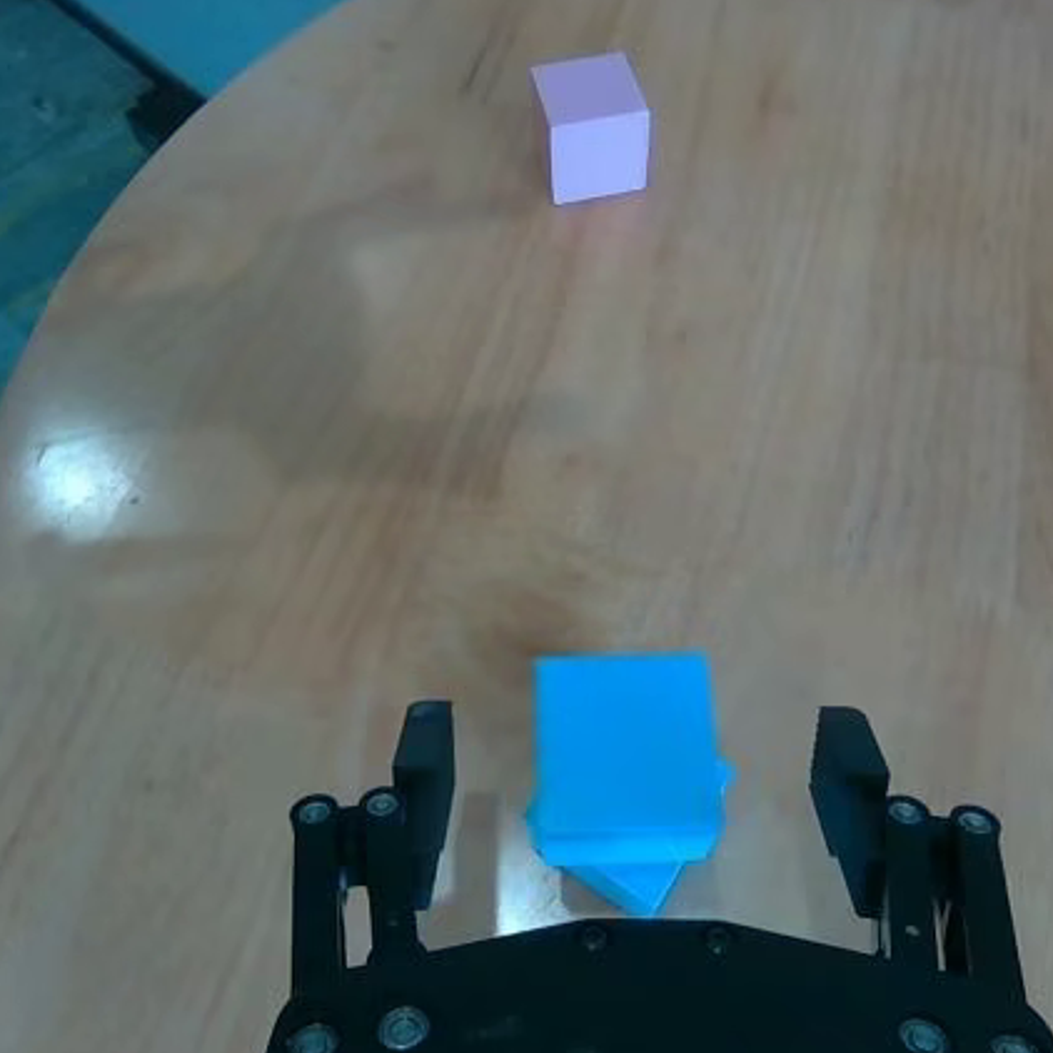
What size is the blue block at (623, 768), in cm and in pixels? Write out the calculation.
Actual size ~ 4.0 cm
Opposite edges: (620, 654), (627, 861)
Size in the image = sqrt((627 - 620)**2 + (861 - 654)**2) = 207 px
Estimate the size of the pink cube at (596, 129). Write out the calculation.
Actual size ~ 4.2 cm
Opposite edges: (584, 57), (607, 195)
Size in the image = sqrt((607 - 584)**2 + (195 - 57)**2) = 140 px
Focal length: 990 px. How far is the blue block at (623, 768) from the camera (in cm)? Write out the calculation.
Distance = focal length * actual size / size in the image = 990 * 4.0 / 207 = 19.1 cm
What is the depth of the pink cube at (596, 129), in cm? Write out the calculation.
Distance = focal length * actual size / size in the image = 990 * 4.2 / 140 = 29.7 cm
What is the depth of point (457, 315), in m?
0.29
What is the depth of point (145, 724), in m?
0.23
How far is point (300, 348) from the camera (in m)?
0.29
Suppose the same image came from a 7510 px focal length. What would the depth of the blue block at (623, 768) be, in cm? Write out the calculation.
Distance = focal length * actual size / size in the image = 7510 * 4.0 / 207 = 145.1 cm
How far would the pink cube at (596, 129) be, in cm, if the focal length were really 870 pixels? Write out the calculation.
Distance = focal length * actual size / size in the image = 870 * 4.2 / 140 = 26.1 cm
